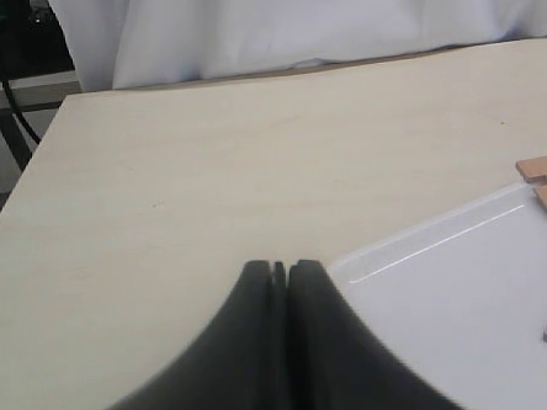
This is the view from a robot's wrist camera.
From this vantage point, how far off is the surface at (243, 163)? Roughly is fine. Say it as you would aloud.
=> Fifty-three centimetres
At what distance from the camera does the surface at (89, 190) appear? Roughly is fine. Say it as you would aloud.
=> Fifty-three centimetres
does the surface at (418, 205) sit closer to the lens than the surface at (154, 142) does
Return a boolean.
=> True
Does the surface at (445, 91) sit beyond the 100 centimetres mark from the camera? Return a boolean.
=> False
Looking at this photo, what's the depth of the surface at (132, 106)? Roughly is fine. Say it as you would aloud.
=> Sixty-five centimetres
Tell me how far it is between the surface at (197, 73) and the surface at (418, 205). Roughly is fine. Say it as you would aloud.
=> Thirty-four centimetres
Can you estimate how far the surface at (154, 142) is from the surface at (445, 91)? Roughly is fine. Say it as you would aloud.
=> Twenty-eight centimetres
